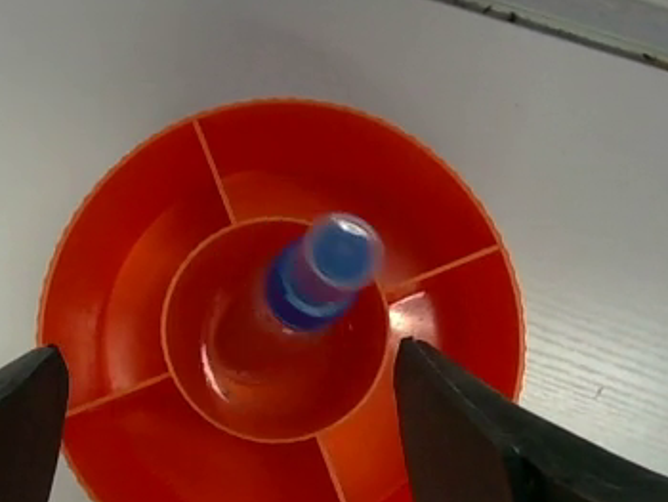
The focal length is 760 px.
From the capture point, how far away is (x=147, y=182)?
25.0 cm

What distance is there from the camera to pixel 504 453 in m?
0.091

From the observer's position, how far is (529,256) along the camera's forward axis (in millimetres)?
340

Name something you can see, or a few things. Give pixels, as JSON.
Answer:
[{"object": "blue-capped bottle", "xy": [321, 271]}]

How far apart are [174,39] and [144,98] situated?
0.032 m

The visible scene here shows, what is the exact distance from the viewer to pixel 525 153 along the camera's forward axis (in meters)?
0.349

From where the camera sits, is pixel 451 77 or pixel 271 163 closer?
pixel 271 163

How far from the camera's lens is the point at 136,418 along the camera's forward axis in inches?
10.43

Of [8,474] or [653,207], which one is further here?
[653,207]

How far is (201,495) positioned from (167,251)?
87mm

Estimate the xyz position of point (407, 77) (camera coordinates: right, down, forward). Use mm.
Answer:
(33, -80, 352)

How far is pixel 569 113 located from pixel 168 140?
0.644 ft

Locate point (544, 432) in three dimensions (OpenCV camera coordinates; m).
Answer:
(0.027, 0.023, 0.100)

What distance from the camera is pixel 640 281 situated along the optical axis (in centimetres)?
34.0

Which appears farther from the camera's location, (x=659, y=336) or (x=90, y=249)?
(x=659, y=336)

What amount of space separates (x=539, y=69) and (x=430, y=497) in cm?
27.4

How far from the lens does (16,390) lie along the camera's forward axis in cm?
11.4

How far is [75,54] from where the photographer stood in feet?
1.126
